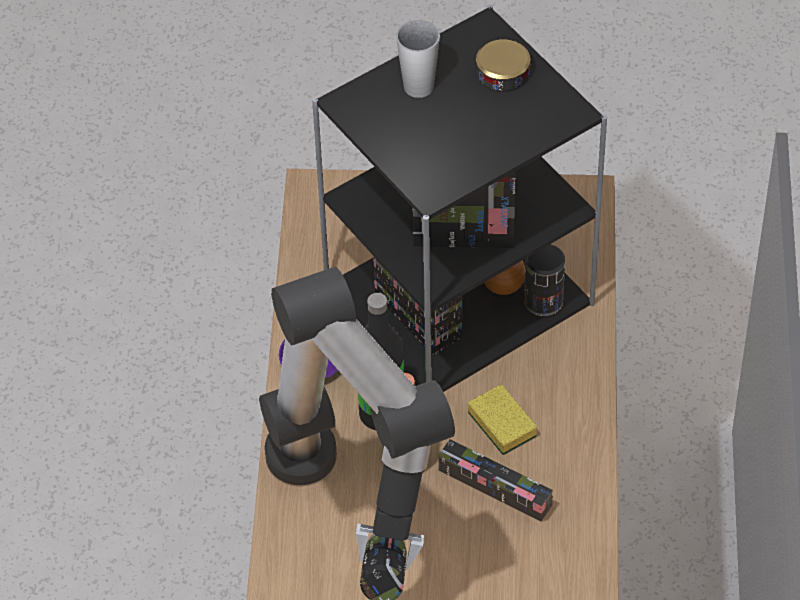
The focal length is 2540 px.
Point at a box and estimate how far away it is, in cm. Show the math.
Pixel: (495, 480)
Opposite edges: (440, 452), (550, 507)
Size in the image = √((550 - 440)² + (507 - 452)²) = 123 px
True size ≈ 19.8 cm
Depth = focal length · true size / size in the image = 2540 · 19.8 / 123 = 408.9 cm
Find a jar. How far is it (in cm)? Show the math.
Pixel: (383, 568)
Opposite edges: (362, 565), (404, 569)
Size in the image = √((404 - 362)² + (569 - 565)²) = 42 px
True size ≈ 6.2 cm
Depth = focal length · true size / size in the image = 2540 · 6.2 / 42 = 375.0 cm
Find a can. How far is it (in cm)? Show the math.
Pixel: (503, 65)
Opposite edges: (476, 65), (529, 65)
Size in the image = 529 - 476 = 53 px
True size ≈ 8.3 cm
Depth = focal length · true size / size in the image = 2540 · 8.3 / 53 = 397.8 cm
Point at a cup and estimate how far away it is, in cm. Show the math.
Pixel: (418, 56)
Opposite edges: (418, 20), (418, 97)
Size in the image = 97 - 20 = 77 px
True size ≈ 12.3 cm
Depth = focal length · true size / size in the image = 2540 · 12.3 / 77 = 405.7 cm
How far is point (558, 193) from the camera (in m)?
4.163
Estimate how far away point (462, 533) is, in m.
4.051
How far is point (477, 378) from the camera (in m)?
4.237
